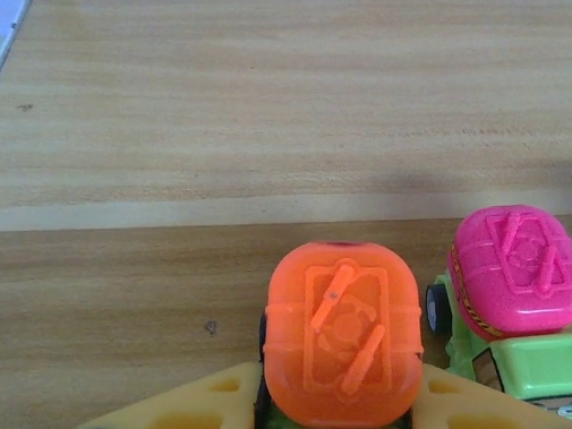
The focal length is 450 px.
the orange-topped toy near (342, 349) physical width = 0.025 m
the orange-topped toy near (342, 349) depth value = 0.068 m
